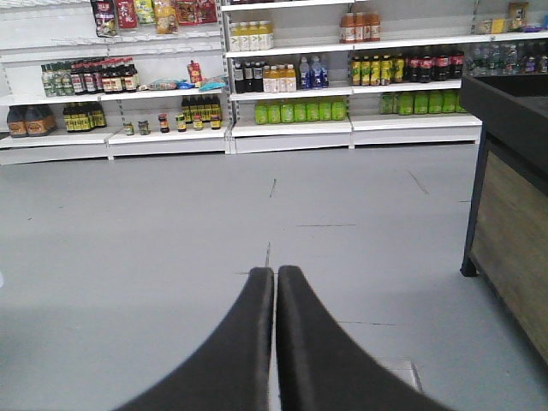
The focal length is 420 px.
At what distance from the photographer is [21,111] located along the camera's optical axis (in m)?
3.385

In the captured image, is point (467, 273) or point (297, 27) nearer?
point (467, 273)

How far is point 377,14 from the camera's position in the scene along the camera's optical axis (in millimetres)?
3014

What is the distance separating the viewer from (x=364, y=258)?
1803 mm

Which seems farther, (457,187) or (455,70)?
(455,70)

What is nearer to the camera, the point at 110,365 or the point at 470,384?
the point at 470,384

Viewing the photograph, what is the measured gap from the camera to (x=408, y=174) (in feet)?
8.595

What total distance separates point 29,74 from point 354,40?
2565 mm

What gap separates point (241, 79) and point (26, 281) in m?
1.988

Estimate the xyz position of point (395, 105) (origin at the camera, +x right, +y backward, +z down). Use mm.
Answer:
(964, -3300, -680)

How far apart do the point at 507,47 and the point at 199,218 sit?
8.129 feet

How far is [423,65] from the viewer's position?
2984mm

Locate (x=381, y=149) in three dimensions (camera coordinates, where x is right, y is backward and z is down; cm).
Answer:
(80.1, -308.1, -31.8)

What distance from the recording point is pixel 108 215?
2.366 meters

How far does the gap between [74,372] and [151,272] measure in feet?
1.773

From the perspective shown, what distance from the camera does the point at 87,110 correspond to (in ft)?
11.252

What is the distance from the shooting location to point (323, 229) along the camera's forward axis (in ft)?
6.720

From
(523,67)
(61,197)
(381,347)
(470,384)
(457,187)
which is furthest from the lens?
(523,67)

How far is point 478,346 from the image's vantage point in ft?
4.342

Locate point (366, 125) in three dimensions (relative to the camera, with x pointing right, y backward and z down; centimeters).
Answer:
(69.9, -312.5, -50.0)

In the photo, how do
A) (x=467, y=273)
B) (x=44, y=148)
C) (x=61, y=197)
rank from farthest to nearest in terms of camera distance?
(x=44, y=148) > (x=61, y=197) > (x=467, y=273)

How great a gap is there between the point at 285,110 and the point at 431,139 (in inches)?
42.98

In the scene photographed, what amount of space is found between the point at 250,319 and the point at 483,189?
1.560 metres
